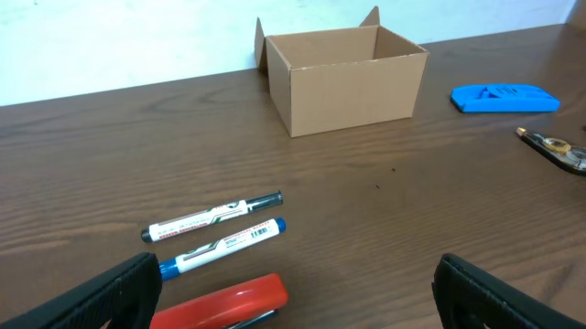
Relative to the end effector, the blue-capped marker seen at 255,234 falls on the left.
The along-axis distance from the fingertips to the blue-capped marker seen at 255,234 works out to 0.148 meters.
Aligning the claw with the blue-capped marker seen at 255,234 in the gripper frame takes 0.036 meters left and 0.106 meters down.
